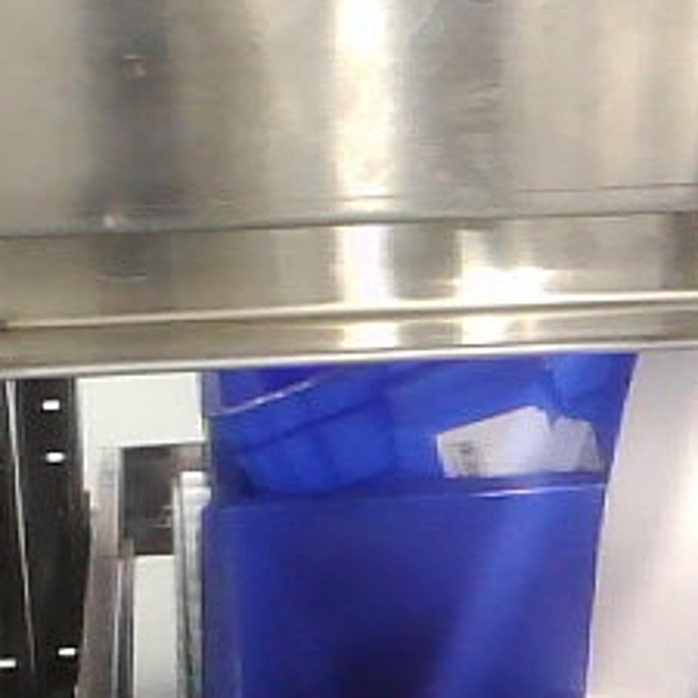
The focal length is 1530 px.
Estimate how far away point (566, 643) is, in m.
0.952
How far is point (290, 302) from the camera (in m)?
0.349
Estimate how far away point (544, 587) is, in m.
0.939
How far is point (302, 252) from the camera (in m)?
0.346
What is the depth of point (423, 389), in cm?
94.4
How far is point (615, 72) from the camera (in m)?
0.307
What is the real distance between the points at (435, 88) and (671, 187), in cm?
5.4
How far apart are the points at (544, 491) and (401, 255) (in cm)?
62.0
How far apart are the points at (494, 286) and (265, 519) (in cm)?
59.7
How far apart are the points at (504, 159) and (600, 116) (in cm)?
2.1
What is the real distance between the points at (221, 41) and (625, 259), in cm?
11.1
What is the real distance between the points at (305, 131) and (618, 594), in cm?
68.9
